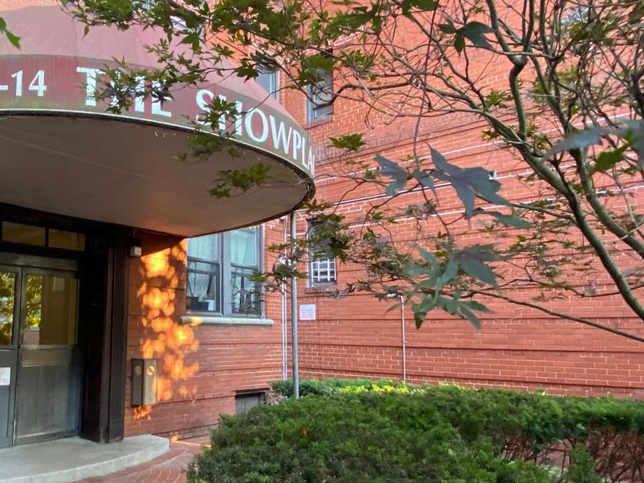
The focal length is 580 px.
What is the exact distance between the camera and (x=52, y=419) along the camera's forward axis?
6.56 m

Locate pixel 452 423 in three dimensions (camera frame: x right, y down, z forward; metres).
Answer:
(0.90, 1.36, 4.55)

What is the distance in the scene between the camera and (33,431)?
20.7 feet

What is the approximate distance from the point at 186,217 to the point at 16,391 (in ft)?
9.42

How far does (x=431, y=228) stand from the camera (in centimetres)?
990

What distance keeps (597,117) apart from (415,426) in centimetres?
220

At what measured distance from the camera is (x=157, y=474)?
576 cm

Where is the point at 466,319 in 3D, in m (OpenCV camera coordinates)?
(0.27, 0.16, 1.27)

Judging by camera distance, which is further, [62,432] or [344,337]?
[344,337]

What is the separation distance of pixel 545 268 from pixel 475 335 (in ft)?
21.9

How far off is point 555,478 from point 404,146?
7222mm

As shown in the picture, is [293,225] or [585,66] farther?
[293,225]

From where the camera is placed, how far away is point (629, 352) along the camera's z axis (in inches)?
345

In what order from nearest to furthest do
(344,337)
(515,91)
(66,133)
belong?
(515,91) < (66,133) < (344,337)

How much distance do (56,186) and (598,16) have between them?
15.1 feet

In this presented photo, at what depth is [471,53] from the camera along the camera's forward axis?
28.9 ft

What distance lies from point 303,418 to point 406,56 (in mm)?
2315

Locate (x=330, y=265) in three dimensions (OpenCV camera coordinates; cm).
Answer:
(3, 50, 1208)

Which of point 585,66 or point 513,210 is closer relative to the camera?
point 513,210

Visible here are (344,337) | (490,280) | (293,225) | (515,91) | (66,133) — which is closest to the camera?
(490,280)

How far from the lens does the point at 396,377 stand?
10832mm

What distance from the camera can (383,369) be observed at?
11.0m

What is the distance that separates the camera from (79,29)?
3.93 m
